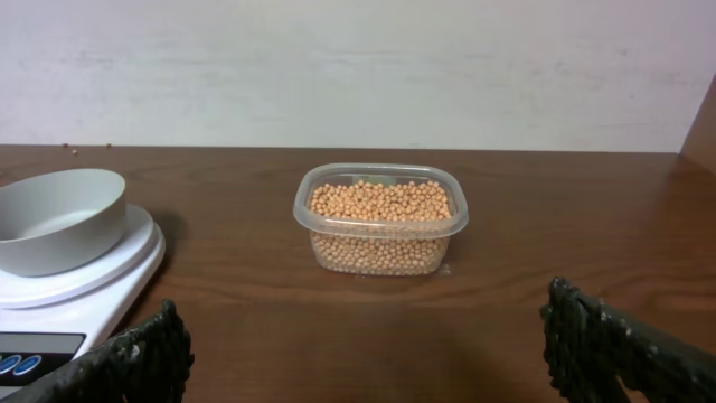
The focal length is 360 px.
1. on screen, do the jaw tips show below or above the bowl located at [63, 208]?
Below
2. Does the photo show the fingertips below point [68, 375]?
No
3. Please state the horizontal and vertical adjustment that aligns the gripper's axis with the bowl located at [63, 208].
29.3 cm to the left, 8.6 cm down
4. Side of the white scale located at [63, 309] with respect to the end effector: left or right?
Left
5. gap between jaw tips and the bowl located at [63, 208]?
Approximately 39.4 cm
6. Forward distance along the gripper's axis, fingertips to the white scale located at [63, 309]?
Approximately 15.0 cm
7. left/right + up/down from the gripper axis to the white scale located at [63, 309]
23.3 cm to the left, 12.7 cm down
